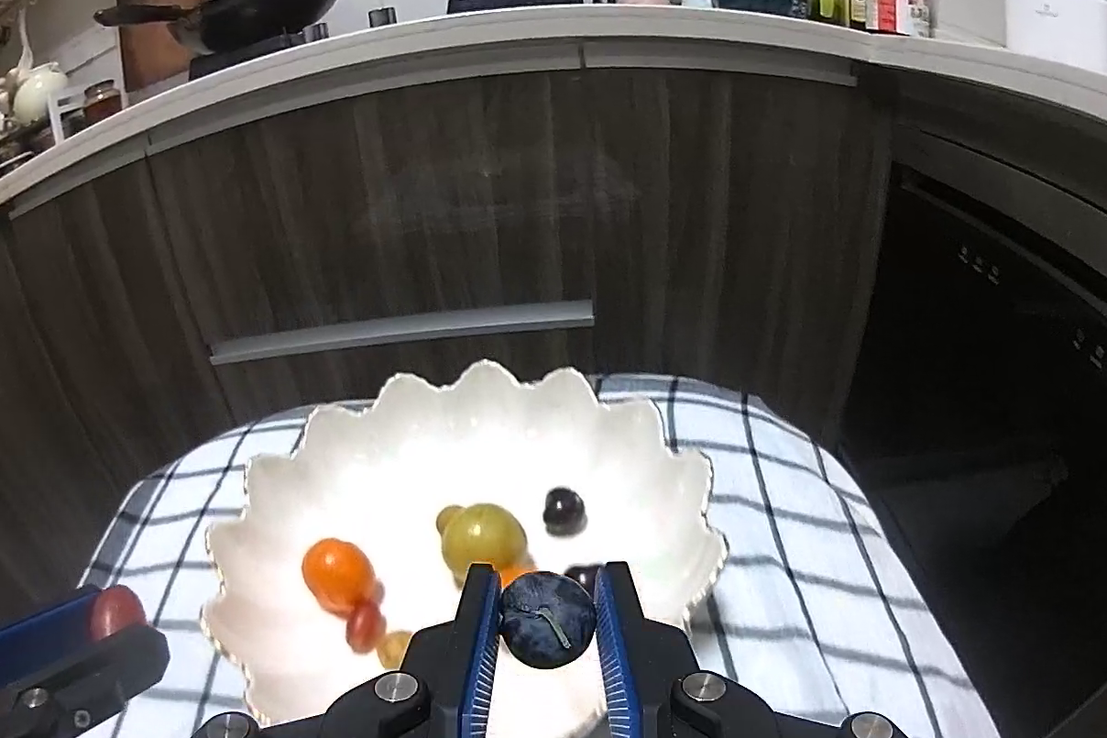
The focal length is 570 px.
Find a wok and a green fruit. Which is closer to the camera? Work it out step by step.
Wok: at (246, 16), depth ≈ 60.7 cm
Green fruit: at (485, 534), depth ≈ 29.7 cm
Depths: 29.7 < 60.7
Answer: green fruit
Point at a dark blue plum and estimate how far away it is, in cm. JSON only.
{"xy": [546, 612], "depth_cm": 11.6}
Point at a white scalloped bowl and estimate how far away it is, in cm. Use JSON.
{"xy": [373, 476], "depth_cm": 37.7}
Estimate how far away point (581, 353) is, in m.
0.781
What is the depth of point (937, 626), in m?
0.254
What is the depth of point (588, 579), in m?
0.289
